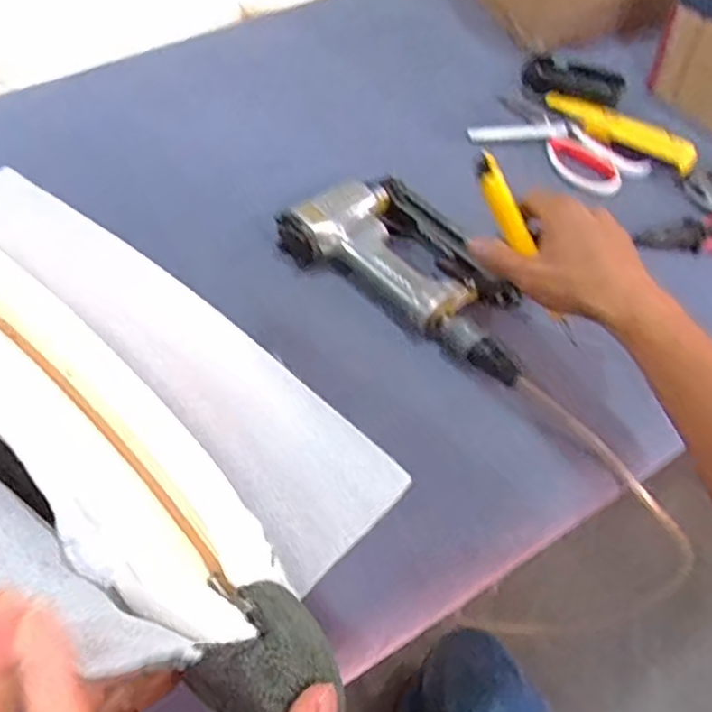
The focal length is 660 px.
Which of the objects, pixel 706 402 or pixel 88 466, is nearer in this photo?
pixel 88 466

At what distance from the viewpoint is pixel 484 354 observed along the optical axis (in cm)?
52.5

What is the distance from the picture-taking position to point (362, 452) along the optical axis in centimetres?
34.1

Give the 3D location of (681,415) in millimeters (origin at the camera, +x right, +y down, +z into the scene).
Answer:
(206, 38, 413)

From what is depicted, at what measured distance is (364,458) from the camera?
1.115 ft

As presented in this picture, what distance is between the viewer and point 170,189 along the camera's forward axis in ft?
2.234

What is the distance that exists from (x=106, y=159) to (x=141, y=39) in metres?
0.980

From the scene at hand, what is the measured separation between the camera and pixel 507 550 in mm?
465

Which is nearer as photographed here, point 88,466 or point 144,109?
point 88,466

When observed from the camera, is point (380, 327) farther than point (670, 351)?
Yes

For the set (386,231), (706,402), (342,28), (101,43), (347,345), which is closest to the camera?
(706,402)

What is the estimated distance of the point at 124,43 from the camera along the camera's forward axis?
152.4 cm

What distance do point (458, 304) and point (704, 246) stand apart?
0.797 ft

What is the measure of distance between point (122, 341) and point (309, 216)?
28.2 cm

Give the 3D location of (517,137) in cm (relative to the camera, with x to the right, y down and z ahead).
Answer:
(17.4, -23.4, 72.0)

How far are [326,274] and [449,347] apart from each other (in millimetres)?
135

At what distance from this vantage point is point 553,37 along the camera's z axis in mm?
813

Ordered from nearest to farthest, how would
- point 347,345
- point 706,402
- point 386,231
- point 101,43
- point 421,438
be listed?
1. point 706,402
2. point 421,438
3. point 347,345
4. point 386,231
5. point 101,43

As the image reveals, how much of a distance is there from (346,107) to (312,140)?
6.7cm

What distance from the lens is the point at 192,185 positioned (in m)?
0.680

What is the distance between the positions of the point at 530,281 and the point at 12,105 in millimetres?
634

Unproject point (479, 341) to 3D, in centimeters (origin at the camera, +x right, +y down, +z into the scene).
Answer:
(9.8, -1.1, 52.4)

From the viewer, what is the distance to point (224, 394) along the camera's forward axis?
13.59 inches
